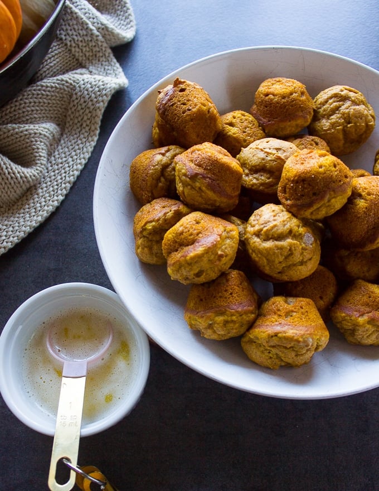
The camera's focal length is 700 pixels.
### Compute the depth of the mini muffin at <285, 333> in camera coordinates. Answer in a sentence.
In camera coordinates, the mini muffin at <285, 333> has a depth of 37.8 centimeters.

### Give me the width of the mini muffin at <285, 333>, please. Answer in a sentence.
The breadth of the mini muffin at <285, 333> is about 4.6 centimeters.

